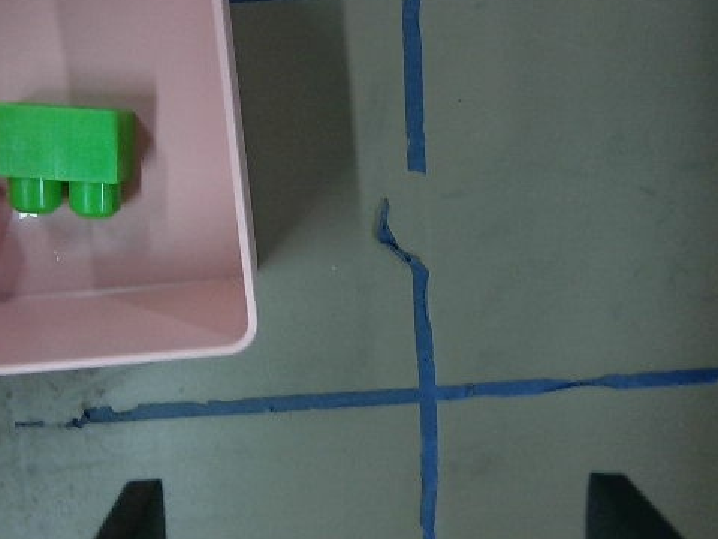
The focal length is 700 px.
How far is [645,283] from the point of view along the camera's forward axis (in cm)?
41.4

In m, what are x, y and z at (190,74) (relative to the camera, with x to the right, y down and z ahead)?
(-0.092, -0.107, 0.371)

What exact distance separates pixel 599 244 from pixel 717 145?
0.08 m

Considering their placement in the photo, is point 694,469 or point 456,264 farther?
point 694,469

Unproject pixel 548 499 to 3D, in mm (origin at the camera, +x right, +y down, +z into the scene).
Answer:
(117, 142, 444)

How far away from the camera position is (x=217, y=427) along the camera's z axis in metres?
0.42

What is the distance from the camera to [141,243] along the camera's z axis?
1.289ft

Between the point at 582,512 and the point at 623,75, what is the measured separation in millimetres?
265

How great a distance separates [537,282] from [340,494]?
17.7 centimetres

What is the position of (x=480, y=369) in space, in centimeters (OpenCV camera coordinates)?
(7.2, 5.9, 42.2)

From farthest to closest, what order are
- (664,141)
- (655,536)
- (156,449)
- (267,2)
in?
(156,449) > (664,141) > (267,2) > (655,536)

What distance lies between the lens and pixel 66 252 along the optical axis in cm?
39.3

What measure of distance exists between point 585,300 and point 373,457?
158mm

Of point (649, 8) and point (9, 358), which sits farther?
point (649, 8)

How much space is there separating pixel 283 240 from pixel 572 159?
0.554 ft

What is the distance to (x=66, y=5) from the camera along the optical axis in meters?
0.36

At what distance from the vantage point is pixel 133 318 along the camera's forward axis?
1.161ft

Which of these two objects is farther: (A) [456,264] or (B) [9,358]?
(A) [456,264]

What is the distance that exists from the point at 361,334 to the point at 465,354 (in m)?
0.06

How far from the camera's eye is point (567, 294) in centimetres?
41.3

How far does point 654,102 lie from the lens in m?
0.39

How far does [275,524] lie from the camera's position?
17.31 inches

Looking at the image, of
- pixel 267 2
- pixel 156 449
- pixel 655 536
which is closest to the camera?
pixel 655 536
